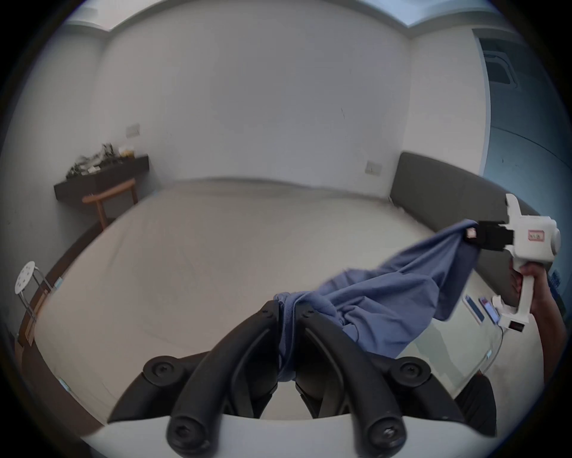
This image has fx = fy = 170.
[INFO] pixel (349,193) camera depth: 4.5 feet
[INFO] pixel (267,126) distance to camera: 3.7 feet
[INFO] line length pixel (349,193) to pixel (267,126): 2.9 feet
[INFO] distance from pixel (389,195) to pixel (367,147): 1.8 feet
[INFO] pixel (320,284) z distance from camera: 1.5 feet
